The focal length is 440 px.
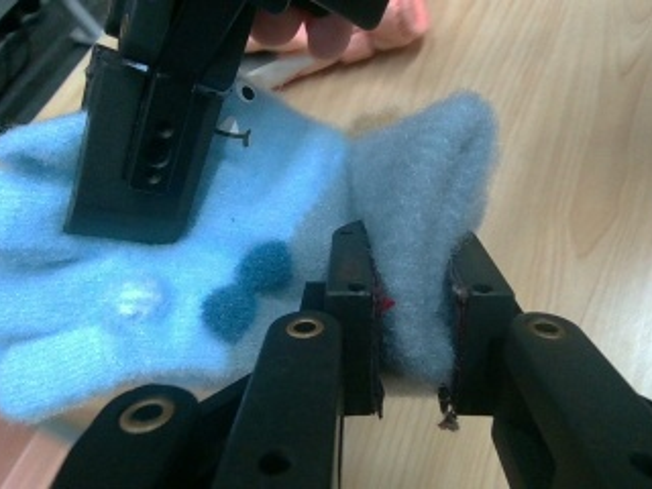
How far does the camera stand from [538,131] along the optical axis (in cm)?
25.7

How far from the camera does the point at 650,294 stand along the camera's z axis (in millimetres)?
199

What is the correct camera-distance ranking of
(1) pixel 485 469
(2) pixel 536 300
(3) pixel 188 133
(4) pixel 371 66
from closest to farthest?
1. (3) pixel 188 133
2. (1) pixel 485 469
3. (2) pixel 536 300
4. (4) pixel 371 66

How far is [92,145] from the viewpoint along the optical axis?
101 mm

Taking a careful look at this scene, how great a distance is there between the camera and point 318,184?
11.5 cm

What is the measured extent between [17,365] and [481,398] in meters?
0.108

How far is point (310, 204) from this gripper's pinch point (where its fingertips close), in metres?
0.029

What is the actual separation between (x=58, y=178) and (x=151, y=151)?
0.029 metres

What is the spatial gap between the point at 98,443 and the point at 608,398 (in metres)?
0.061

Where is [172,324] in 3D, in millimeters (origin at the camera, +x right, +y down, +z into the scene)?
(-40, 21, 120)

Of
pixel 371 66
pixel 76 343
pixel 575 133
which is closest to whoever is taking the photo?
pixel 76 343

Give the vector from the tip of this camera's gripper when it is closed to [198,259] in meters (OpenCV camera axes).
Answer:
(-0.053, -0.003, 0.011)

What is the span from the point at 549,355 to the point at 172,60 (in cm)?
9.3

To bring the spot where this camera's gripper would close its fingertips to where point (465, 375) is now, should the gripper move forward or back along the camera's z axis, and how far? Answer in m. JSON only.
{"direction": "back", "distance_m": 0.039}

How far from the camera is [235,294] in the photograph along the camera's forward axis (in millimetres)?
119

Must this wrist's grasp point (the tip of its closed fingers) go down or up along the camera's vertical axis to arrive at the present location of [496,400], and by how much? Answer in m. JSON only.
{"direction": "down", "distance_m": 0.020}

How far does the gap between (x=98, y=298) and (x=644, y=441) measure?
0.371 ft

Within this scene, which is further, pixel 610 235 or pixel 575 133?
pixel 575 133

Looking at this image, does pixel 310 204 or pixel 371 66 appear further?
pixel 371 66

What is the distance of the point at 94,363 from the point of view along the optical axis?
11.5 cm

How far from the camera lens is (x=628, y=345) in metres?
0.192

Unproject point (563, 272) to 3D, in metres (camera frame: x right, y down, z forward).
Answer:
(0.121, 0.014, 0.217)

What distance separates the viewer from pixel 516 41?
29.4 centimetres

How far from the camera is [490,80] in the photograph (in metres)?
0.286

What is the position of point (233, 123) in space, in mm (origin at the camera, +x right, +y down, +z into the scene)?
(-26, -34, 128)

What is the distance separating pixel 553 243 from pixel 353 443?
0.473 ft

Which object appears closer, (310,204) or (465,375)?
(465,375)
